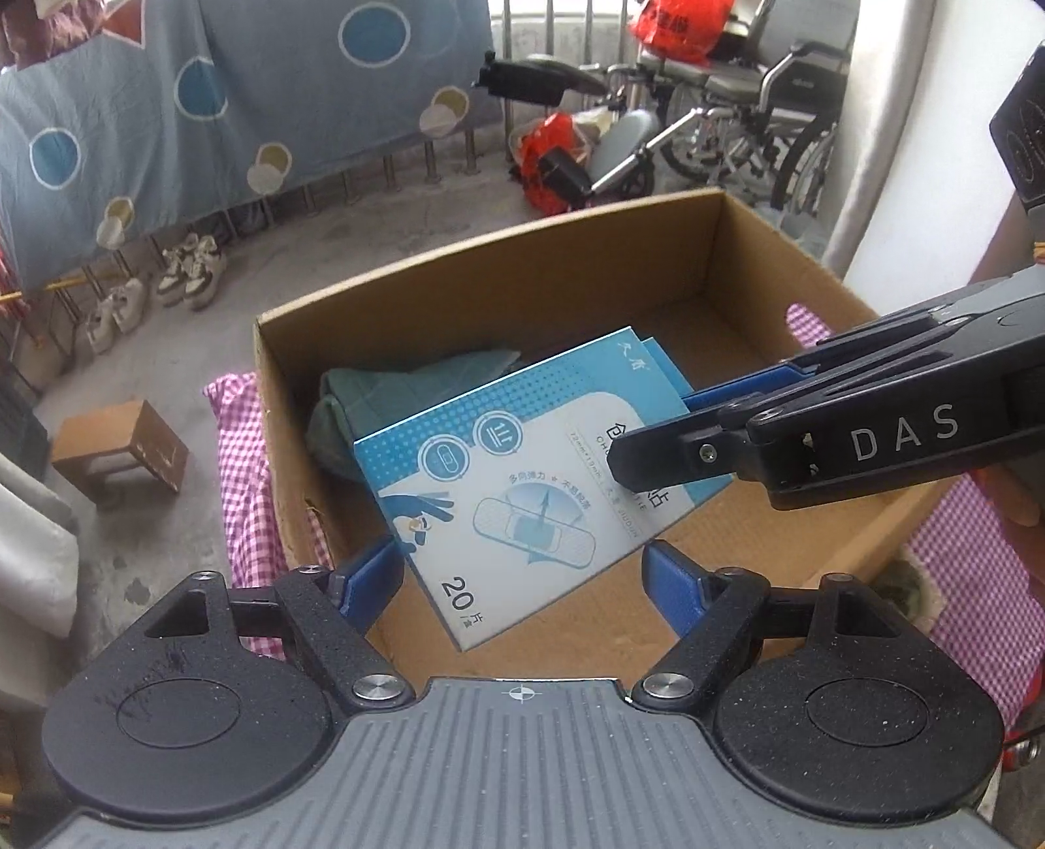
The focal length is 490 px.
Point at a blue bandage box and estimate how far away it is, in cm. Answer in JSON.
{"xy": [522, 483], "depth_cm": 13.9}
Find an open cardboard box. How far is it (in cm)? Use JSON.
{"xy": [496, 287], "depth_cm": 32.4}
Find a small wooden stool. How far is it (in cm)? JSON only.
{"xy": [121, 450], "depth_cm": 68.4}
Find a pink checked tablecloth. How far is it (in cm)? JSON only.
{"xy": [241, 470], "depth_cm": 30.9}
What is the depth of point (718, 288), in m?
0.409
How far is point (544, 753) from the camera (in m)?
0.047
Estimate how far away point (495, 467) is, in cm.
14.1
